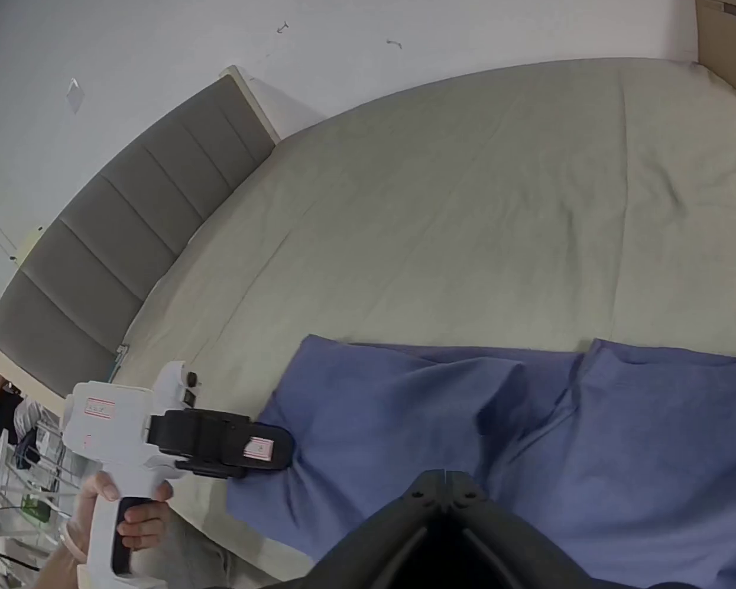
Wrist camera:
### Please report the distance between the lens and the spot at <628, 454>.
Estimated at 14.2cm.

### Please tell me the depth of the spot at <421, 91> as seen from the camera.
87.8cm.

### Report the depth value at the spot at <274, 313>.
Estimated at 42.6cm.

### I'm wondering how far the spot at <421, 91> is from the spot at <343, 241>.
The distance is about 69.5cm.

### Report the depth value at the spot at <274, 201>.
72.0cm.

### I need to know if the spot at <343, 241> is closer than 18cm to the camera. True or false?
False.

